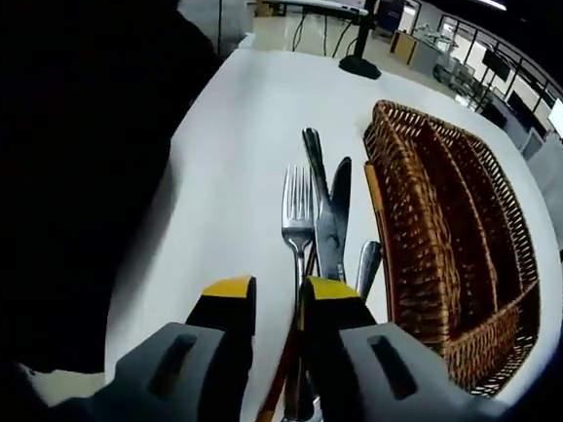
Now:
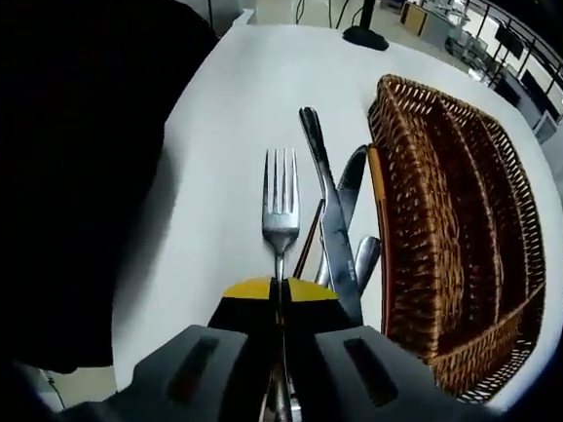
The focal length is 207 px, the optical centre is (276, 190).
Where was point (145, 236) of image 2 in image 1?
[150, 239]
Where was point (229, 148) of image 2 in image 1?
[237, 161]
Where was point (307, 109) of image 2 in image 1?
[309, 130]
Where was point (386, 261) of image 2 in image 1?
[387, 262]
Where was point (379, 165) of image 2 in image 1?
[376, 179]
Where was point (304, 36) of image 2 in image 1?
[303, 64]
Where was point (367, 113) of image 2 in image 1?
[363, 135]
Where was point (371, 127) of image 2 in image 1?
[367, 147]
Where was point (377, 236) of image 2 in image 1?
[377, 241]
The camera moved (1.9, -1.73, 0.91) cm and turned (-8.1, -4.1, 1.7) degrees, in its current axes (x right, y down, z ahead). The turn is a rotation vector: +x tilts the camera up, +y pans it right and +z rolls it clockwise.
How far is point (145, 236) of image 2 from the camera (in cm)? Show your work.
In image 1: (150, 239)
Lens distortion: too large to triangulate
Estimated depth ≈ 14.8 cm
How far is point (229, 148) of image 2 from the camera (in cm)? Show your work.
In image 1: (237, 161)
Lens distortion: small
With the camera's turn undone = (237, 161) rotated by (8.1, 4.1, -1.7) degrees = (250, 132)
Disparity in x = 250 - 229 = 21 px
Pixels from centre = 250 - 276 = -26 px
Depth = (focal length × move right - pixels from centre × move ahead) / disparity = (207 × 1.9 - (-26) × 0.91) / 21 = (393.3 - (-23.66)) / 21 = 416.96 / 21 = 19.9 cm
